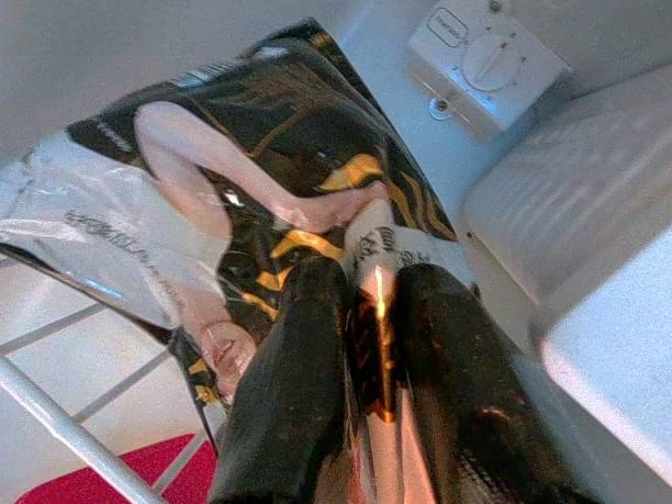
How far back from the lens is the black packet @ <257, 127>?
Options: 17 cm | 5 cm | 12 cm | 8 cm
12 cm
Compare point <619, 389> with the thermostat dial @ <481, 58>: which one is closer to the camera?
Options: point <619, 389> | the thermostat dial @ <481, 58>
point <619, 389>
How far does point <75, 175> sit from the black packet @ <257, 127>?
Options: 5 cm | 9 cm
5 cm
